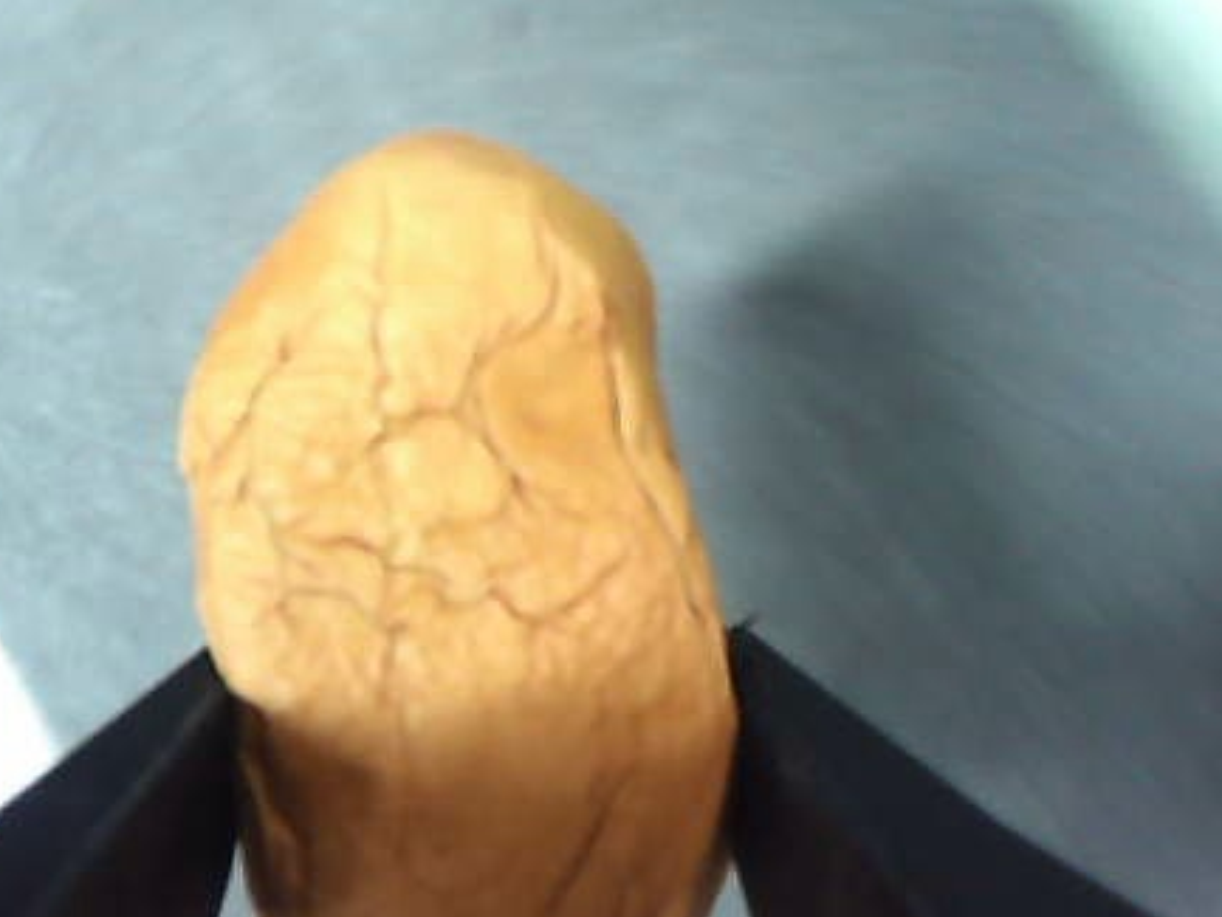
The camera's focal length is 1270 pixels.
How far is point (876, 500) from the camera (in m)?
0.198
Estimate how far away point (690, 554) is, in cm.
10.1
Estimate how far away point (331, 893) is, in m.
0.098
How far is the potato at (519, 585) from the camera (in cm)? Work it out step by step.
Actual size ≈ 4.1 cm
Opposite edges: (209, 641), (704, 553)
Size in pixels = sqrt((704 - 209)^2 + (641 - 553)^2) = 503 px
Depth = focal length * actual size / size in pixels = 1270 * 4.1 / 503 = 10.4 cm
